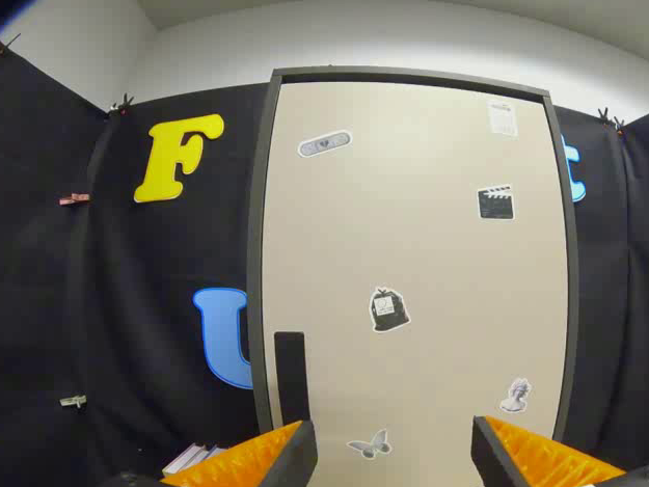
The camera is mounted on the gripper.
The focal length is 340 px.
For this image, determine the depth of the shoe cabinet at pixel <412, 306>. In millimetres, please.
327 millimeters
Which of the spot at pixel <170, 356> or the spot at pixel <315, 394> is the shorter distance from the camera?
the spot at pixel <315, 394>
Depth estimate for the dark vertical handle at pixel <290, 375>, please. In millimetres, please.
327 millimeters
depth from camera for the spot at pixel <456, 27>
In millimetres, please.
959 millimeters
